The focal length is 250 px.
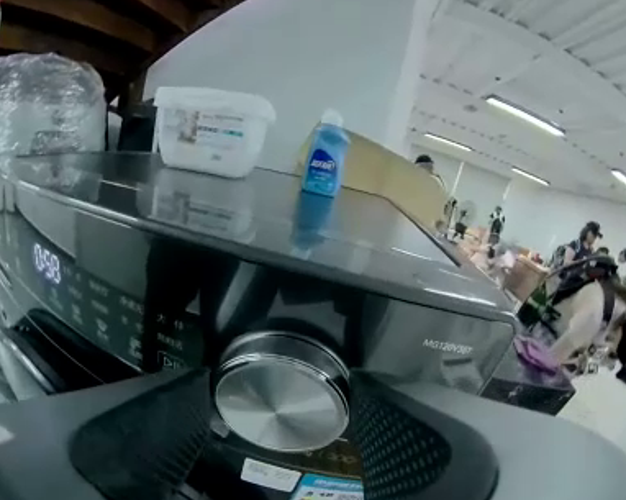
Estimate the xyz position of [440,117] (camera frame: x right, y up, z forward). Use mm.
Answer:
(2578, 2622, 4396)

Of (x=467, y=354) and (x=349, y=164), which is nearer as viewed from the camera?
(x=467, y=354)

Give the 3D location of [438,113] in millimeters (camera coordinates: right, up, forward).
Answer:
(2492, 2629, 4290)

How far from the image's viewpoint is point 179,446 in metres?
0.062

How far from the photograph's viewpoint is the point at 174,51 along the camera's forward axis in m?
1.279

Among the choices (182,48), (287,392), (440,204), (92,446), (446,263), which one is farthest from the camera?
(182,48)

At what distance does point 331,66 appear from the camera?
4.171ft

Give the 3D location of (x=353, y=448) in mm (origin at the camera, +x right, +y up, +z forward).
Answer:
(27, -117, 124)

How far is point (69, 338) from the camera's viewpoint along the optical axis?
0.425 ft

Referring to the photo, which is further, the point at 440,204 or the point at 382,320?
the point at 440,204

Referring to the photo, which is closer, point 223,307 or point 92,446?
point 92,446

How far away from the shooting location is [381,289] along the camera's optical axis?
0.099 metres

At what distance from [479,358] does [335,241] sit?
0.316ft

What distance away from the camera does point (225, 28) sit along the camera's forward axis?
1211 mm

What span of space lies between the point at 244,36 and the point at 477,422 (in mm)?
1873

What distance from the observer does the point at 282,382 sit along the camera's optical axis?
0.300 feet

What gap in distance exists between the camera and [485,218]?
5.217 metres

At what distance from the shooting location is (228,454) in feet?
0.434

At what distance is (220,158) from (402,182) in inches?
29.58

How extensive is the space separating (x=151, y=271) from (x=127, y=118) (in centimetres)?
139.9

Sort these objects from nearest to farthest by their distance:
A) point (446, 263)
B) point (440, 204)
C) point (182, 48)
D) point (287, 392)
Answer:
point (287, 392) < point (446, 263) < point (440, 204) < point (182, 48)

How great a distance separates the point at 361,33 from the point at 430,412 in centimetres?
174.2

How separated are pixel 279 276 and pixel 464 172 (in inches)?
242.01
